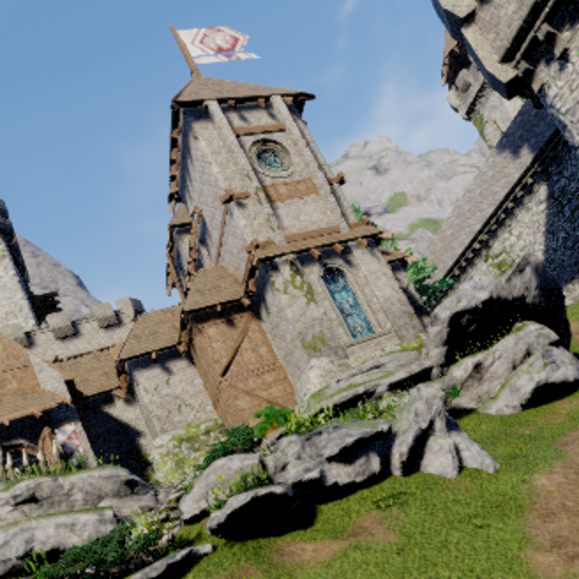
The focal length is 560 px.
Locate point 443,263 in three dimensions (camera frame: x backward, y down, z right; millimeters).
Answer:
(-39746, -1763, 11013)

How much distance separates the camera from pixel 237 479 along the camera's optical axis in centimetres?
1276

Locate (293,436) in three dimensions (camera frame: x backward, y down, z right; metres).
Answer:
(-14.10, 3.74, 0.13)

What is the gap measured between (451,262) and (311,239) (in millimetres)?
15071

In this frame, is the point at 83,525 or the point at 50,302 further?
the point at 50,302

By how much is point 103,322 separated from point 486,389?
33.2 metres

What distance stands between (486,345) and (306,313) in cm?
794

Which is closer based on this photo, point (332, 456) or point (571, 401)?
point (332, 456)

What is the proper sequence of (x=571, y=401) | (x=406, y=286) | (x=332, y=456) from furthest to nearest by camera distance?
(x=406, y=286)
(x=571, y=401)
(x=332, y=456)

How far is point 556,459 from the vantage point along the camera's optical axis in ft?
42.2

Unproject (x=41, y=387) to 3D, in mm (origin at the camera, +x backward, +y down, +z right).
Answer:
(-27550, 4667, -10917)

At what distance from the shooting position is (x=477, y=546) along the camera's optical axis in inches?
416

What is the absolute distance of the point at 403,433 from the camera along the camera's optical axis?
14.3 metres

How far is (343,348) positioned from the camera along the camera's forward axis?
2466cm

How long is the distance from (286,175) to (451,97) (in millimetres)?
45593

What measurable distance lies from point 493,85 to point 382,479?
1114cm

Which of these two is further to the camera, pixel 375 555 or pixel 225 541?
pixel 225 541

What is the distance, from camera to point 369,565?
10.8m

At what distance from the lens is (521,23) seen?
1456cm

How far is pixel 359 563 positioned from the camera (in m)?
10.9

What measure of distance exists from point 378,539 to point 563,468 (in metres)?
4.99

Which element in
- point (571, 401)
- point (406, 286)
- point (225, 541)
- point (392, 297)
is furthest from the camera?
point (406, 286)

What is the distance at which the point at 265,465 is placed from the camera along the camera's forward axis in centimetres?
1340
